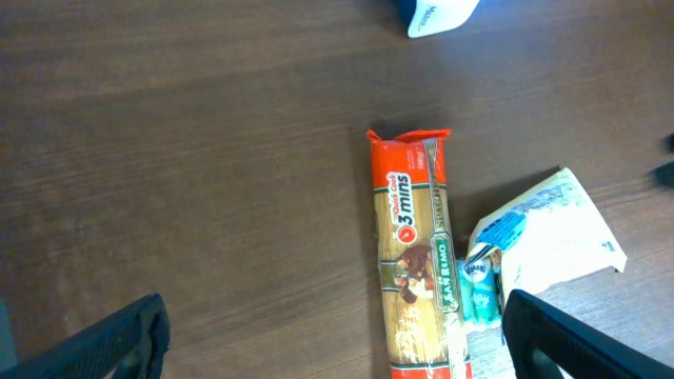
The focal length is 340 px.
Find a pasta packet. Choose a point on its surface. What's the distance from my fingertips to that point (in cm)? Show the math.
Where the fingertips would meet: at (334, 311), depth ~ 9.5 cm
Pasta packet: at (429, 356), depth ~ 34.2 cm
Forward = object depth - fingertip depth = 34.2 - 9.5 = 24.7 cm
Right of the fingertips ~ 9.2 cm
Down from the fingertips ~ 13.3 cm
Straight-line distance = sqrt(forward**2 + right**2 + down**2) = sqrt(24.7**2 + 9.2**2 + 13.3**2) = 29.5 cm
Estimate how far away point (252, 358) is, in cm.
34.4
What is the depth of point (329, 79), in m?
0.407
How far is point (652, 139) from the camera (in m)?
0.485
